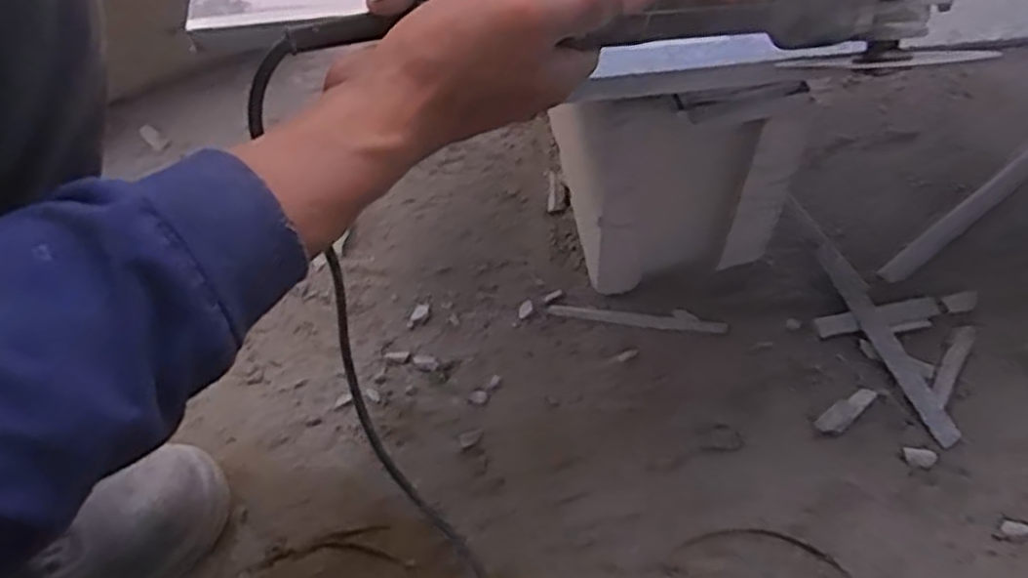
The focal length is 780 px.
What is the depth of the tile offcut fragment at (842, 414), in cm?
59.5
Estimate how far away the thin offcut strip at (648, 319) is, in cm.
64.3
